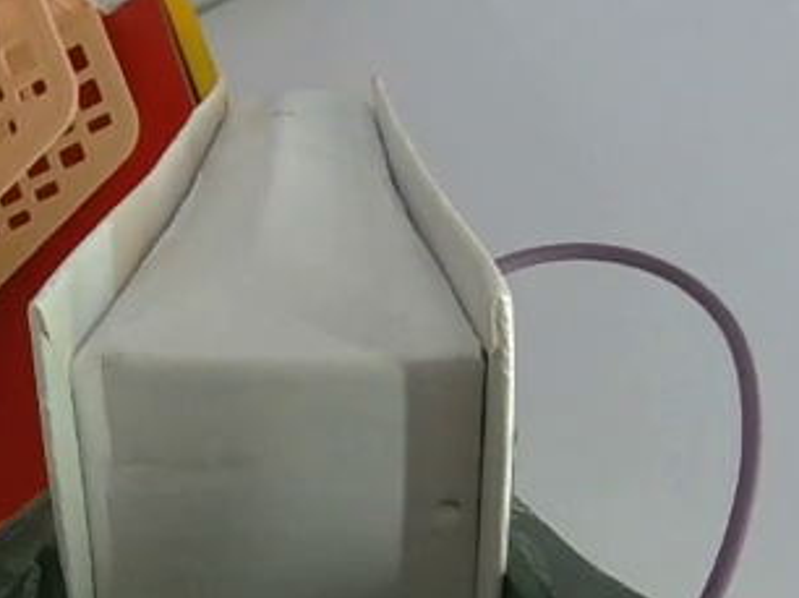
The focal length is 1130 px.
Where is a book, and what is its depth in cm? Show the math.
Position in the image: (285, 588)
Opposite edges: (58, 536), (505, 536)
Size in pixels = 505 − 58 = 447 px
Real size ≈ 4.0 cm
Distance = focal length × real size ÷ size in pixels = 1130 × 4.0 ÷ 447 = 10.1 cm
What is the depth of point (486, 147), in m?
0.85
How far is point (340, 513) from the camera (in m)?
0.10
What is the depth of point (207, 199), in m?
0.14
